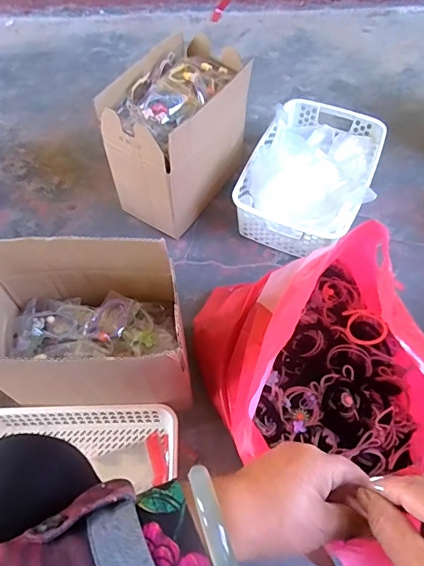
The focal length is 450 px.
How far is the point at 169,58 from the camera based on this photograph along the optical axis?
0.73 m

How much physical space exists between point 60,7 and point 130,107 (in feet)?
2.38

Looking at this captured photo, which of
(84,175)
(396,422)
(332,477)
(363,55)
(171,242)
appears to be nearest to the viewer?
(332,477)

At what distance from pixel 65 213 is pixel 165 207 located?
0.22 metres

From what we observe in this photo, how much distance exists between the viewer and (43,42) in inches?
44.37

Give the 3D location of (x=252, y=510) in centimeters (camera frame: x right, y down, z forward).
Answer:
(2.4, 13.8, 27.2)

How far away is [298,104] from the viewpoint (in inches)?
33.33

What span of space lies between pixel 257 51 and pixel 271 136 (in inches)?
16.91

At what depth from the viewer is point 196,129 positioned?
64.9 centimetres

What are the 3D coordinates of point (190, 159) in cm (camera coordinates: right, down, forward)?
(-3.2, -18.6, 68.0)

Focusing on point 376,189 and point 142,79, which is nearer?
point 142,79

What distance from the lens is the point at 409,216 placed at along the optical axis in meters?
0.81

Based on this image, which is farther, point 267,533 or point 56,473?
point 56,473

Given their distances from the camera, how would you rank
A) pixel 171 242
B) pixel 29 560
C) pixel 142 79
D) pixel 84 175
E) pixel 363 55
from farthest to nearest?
1. pixel 363 55
2. pixel 84 175
3. pixel 171 242
4. pixel 142 79
5. pixel 29 560

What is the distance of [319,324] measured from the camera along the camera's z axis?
1.871ft

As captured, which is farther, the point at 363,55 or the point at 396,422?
the point at 363,55

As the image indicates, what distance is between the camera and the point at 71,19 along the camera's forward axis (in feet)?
3.87

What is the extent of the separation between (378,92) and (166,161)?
631mm

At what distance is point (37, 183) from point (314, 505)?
79.1 cm

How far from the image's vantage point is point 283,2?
1186 millimetres

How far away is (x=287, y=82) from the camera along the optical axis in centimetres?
103.0

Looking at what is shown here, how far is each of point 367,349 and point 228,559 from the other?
33.4 cm

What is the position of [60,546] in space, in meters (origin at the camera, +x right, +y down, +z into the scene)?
(-0.091, 0.158, 0.269)
